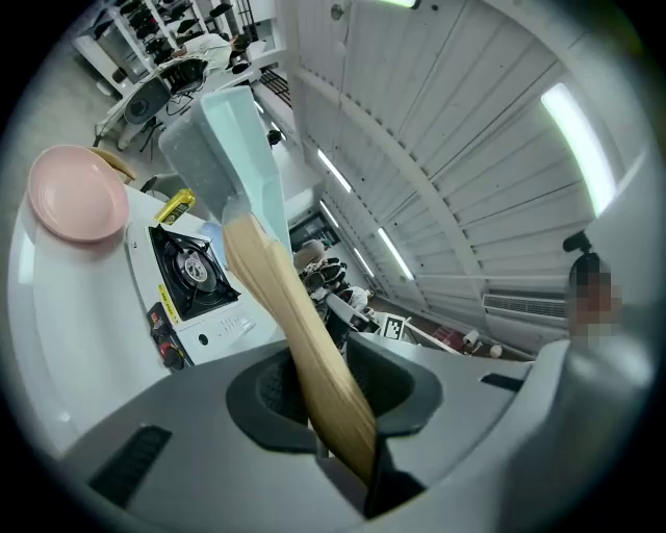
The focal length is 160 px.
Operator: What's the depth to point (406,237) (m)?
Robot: Around 3.14 metres.
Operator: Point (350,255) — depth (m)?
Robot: Around 5.55 metres.
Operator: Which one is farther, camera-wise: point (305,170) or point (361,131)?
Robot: Point (305,170).
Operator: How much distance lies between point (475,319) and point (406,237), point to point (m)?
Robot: Around 2.15 metres.
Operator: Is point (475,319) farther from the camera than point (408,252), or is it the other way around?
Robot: Point (408,252).
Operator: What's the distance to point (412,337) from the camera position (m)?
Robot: Around 2.39 metres.
